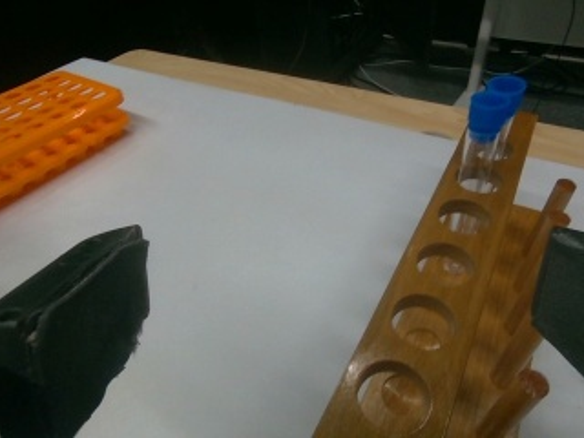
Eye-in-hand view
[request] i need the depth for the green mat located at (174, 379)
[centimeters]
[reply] no green mat in this image
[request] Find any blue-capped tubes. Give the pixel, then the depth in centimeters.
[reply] (486, 114), 17.0cm
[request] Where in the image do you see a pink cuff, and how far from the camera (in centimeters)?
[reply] not in this picture
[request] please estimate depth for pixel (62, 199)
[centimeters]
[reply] 35.9cm
